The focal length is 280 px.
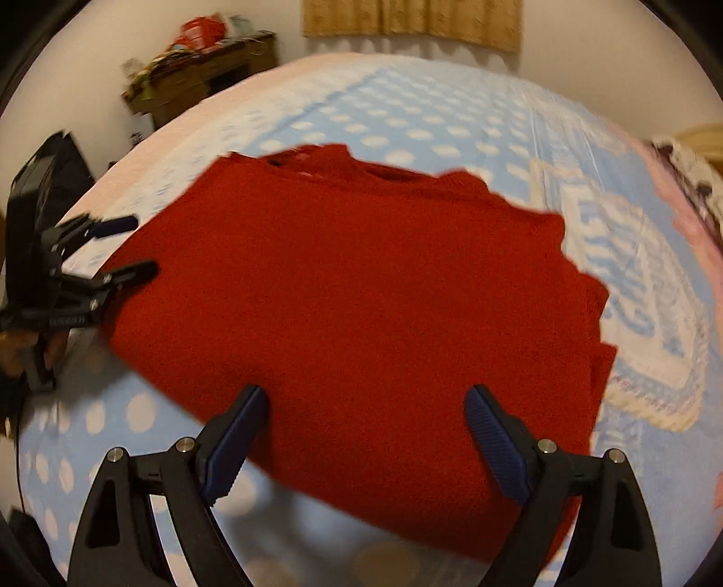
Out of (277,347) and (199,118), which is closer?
(277,347)

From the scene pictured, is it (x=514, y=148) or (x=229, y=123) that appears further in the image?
(x=229, y=123)

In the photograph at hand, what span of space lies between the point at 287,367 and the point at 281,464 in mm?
50

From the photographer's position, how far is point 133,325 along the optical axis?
0.153 meters

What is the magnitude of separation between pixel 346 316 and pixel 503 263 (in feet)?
0.364

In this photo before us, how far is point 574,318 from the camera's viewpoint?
0.138m

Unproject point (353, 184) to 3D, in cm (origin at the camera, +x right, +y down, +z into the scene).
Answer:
(-0.8, -11.0, 22.6)

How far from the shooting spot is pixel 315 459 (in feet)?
0.376

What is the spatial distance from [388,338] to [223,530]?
14.5cm

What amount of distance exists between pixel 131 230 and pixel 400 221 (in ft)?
0.904

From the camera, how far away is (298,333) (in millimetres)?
150

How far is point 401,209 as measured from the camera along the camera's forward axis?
20.3cm

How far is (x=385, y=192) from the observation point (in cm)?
21.6

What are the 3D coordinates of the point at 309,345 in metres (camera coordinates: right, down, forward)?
(-0.028, 0.019, 0.145)

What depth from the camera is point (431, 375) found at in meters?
0.133

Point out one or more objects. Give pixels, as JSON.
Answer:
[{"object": "wooden dresser", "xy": [203, 77]}]

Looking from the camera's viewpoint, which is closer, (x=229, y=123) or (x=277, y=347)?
(x=277, y=347)

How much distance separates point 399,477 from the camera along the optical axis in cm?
10.6
